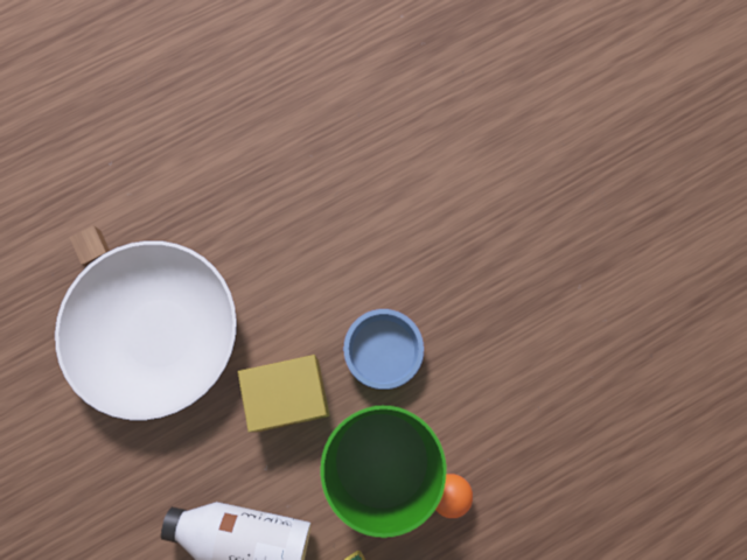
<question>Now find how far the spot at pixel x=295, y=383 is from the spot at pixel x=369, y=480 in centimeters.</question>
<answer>Approximately 12.3 centimetres</answer>
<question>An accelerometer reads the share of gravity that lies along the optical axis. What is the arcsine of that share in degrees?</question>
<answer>Approximately 77 deg</answer>
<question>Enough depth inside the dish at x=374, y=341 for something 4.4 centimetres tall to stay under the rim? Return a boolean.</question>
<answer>False</answer>
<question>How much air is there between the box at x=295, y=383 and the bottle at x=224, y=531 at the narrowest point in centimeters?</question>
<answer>Approximately 6.9 centimetres</answer>
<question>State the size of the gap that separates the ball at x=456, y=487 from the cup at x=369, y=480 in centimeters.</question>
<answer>Approximately 0.6 centimetres</answer>
